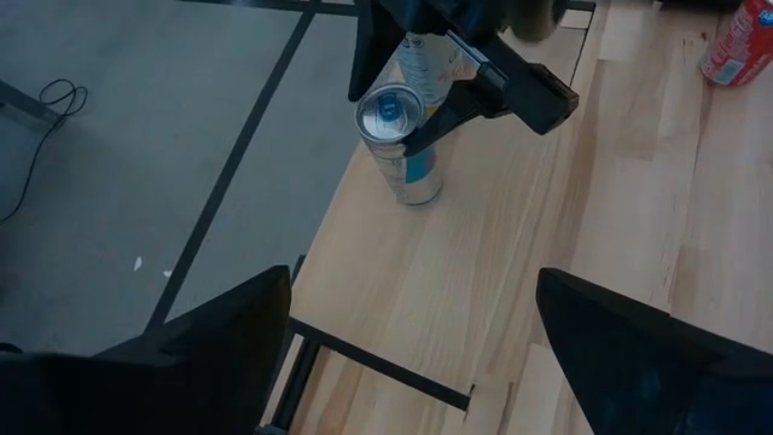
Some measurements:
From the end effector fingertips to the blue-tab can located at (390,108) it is 20.3 centimetres.
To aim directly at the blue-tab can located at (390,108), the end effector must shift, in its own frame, up.
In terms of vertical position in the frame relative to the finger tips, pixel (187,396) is further down.
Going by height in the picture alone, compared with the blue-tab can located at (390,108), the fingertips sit lower.
